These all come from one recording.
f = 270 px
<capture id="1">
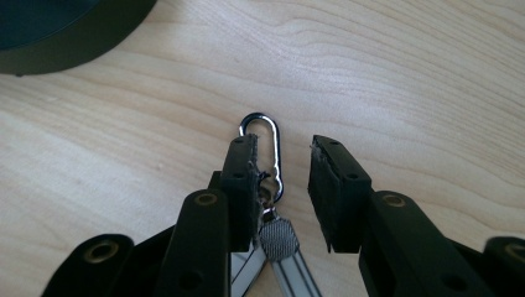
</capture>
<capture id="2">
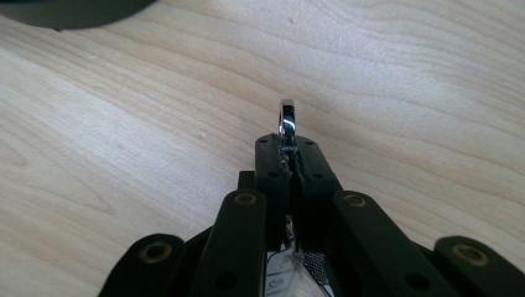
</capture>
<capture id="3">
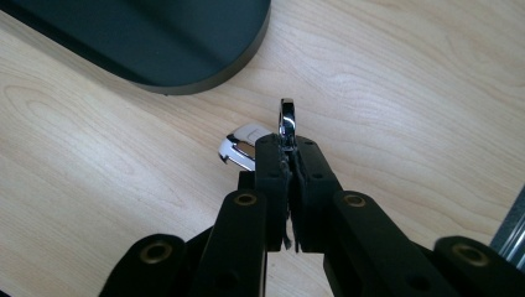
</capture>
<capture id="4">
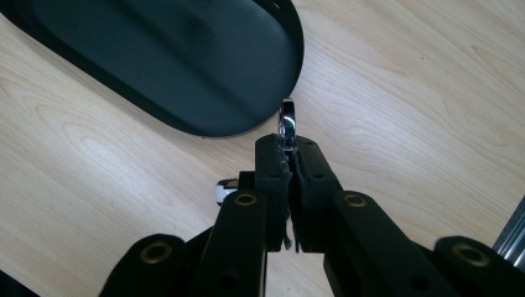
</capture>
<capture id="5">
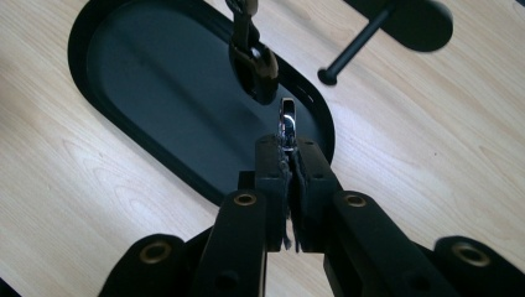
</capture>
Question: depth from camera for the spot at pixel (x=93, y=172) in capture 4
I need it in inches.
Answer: roughly 9.8 inches

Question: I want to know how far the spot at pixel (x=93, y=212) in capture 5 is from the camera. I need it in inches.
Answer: roughly 11.0 inches

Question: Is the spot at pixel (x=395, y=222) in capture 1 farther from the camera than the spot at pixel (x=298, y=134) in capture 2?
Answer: nope

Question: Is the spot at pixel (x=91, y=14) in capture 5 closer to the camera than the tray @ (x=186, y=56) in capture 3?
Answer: nope

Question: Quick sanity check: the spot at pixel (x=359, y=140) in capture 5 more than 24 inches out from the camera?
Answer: nope

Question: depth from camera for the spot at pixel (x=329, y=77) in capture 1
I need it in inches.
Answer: roughly 5.7 inches

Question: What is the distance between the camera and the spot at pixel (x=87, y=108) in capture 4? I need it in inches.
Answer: roughly 9.8 inches

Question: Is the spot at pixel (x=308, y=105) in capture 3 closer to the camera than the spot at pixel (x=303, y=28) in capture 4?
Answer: yep

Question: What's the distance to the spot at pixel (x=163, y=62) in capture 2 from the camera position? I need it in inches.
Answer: roughly 5.0 inches

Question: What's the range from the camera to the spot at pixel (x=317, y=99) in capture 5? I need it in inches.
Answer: roughly 11.2 inches

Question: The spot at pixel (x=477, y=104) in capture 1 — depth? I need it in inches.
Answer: roughly 6.0 inches

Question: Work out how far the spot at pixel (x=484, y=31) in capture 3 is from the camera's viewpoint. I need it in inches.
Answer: roughly 8.8 inches

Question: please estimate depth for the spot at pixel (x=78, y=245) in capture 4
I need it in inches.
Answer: roughly 9.6 inches

